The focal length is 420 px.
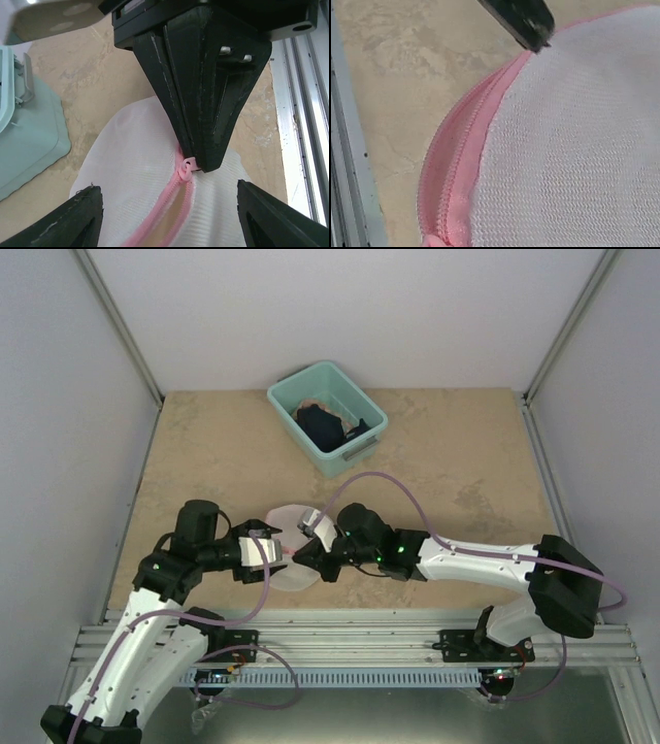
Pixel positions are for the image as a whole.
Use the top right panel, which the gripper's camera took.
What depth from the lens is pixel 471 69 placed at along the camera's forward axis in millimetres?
365

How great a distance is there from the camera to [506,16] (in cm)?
7.5

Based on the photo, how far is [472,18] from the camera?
1.330ft

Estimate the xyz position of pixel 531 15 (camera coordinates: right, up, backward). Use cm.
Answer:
(0.6, 1.8, -7.6)

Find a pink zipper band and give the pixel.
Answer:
(444, 154)

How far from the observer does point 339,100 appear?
0.394 meters

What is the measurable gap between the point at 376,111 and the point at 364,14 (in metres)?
0.151

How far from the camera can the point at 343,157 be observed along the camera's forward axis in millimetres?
348

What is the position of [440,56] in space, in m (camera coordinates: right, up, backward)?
(-0.051, 0.061, -0.385)

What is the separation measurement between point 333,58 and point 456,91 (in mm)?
174

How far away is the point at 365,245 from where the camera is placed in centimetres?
29.5

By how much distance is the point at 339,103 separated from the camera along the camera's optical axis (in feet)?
1.286

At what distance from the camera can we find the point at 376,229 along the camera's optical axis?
296 mm
